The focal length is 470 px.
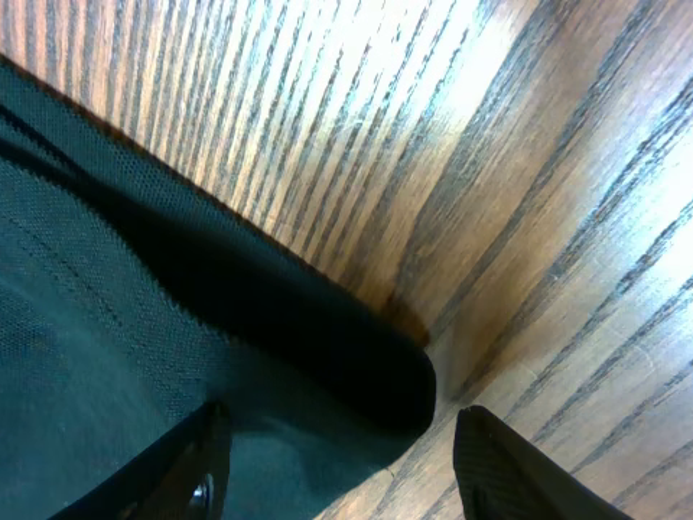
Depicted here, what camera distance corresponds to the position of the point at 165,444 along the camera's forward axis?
0.239 feet

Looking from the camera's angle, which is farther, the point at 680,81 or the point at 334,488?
the point at 334,488

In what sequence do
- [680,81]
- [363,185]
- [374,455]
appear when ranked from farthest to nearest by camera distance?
[374,455] > [363,185] > [680,81]

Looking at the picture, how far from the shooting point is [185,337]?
0.334 feet

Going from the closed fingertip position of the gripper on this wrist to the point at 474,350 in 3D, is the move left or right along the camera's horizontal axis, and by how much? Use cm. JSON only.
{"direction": "right", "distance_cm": 2.7}

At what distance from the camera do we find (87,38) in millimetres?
86

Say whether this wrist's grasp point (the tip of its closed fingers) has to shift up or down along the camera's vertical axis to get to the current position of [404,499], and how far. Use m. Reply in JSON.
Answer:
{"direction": "down", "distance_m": 0.029}

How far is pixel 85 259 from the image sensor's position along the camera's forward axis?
0.334 ft

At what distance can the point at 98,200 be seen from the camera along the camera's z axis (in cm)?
9.8

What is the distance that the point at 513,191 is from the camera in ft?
0.256

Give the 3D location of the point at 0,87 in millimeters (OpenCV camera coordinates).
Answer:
(-69, -35, 92)

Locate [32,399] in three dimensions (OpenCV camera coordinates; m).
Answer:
(-0.091, 0.040, 0.133)

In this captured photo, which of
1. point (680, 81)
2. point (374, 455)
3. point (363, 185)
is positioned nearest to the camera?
point (680, 81)

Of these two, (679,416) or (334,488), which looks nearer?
(679,416)

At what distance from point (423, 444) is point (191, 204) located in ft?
0.253

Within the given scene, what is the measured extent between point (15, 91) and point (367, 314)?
0.275ft

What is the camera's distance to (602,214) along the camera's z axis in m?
0.076

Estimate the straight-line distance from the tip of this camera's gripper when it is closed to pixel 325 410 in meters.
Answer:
0.008

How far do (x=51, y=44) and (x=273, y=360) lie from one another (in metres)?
0.076

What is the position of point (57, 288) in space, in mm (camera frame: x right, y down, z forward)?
(-67, 6, 106)

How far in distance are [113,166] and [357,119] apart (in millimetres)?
51

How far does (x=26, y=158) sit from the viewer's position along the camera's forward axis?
0.316 feet

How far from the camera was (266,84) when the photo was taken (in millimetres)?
81

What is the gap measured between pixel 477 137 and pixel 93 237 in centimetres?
8.0

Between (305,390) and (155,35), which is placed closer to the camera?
(155,35)

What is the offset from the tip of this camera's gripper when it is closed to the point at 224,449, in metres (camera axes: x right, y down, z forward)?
(-0.024, 0.005, 0.001)

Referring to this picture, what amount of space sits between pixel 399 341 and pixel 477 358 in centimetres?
1.6
